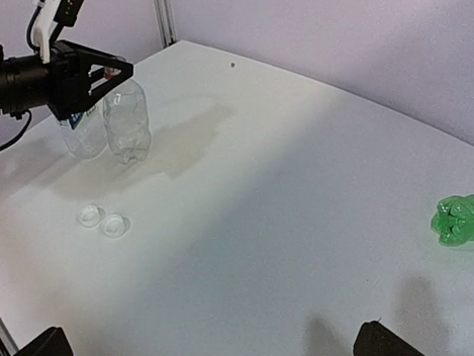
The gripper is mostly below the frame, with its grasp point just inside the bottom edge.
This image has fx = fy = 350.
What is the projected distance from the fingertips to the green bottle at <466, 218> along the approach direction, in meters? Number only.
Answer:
0.216
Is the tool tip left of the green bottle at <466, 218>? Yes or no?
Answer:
Yes
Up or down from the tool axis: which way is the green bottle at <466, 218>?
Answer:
down
